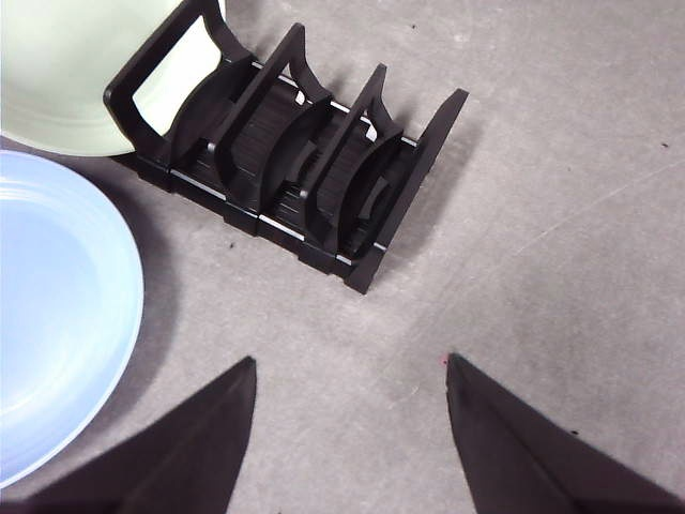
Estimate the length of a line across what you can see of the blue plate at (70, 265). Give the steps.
Actual span ≈ 15.1 cm
Edges: (71, 171), (71, 440)
Span in pixels = 440 - 171 = 269 px
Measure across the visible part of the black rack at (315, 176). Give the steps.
Actual span ≈ 17.5 cm
Edges: (141, 49), (416, 193)
Span in pixels = √((416 - 141)² + (193 - 49)²) = 310 px
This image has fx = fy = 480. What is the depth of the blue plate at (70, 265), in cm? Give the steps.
Distance from the camera = focal length × actual span / span in pixels = 480 × 15.1 / 269 = 26.9 cm
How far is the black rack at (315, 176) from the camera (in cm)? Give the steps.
Distance from the camera = focal length × actual span / span in pixels = 480 × 17.5 / 310 = 27.1 cm
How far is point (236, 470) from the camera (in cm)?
10.7
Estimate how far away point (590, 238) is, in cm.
35.4
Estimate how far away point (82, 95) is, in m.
0.319
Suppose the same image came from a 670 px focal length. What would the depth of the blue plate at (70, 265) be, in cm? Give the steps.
Distance from the camera = focal length × actual span / span in pixels = 670 × 15.1 / 269 = 37.6 cm
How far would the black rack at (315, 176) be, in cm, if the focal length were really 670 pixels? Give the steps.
Distance from the camera = focal length × actual span / span in pixels = 670 × 17.5 / 310 = 37.8 cm
